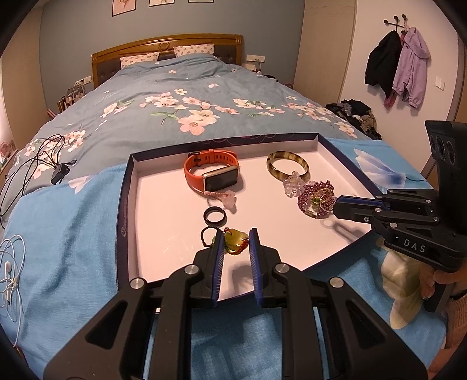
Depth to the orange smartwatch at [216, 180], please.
0.192 metres
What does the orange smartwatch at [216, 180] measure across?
0.061 metres
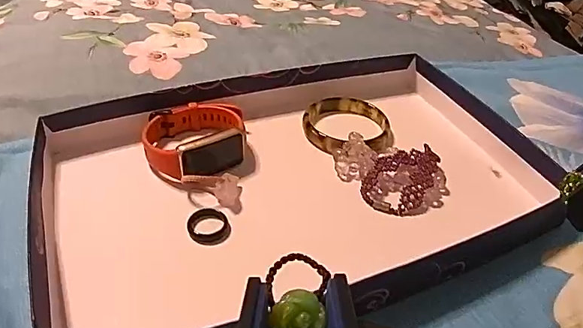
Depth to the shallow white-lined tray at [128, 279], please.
0.216 metres
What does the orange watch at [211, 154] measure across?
0.062 metres
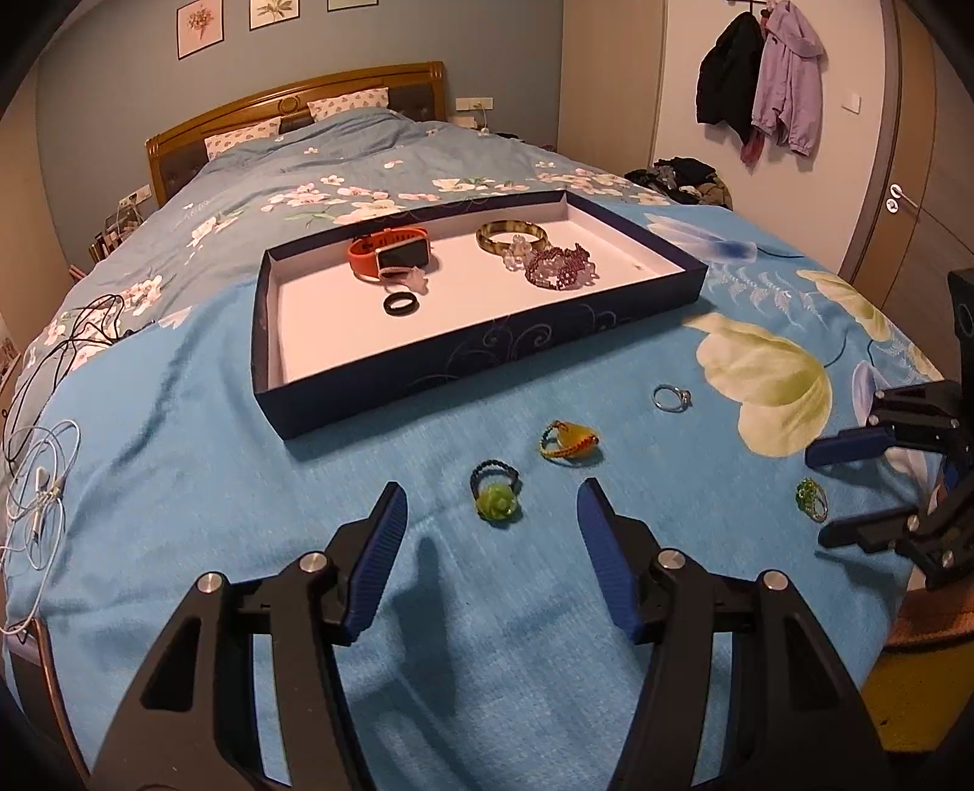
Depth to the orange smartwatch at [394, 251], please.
0.251 metres
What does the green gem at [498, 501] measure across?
0.015 metres
